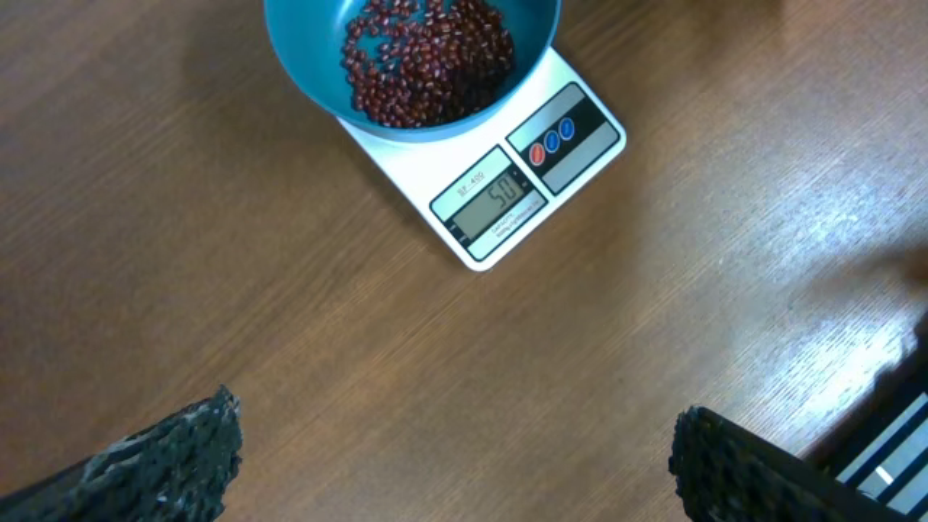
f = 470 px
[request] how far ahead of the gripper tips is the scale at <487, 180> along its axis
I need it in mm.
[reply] 256
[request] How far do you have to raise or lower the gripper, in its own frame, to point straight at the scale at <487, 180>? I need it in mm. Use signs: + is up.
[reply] -24
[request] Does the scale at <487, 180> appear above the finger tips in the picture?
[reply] yes
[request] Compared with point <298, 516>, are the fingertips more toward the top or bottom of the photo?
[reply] top
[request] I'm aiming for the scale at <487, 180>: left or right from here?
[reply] right
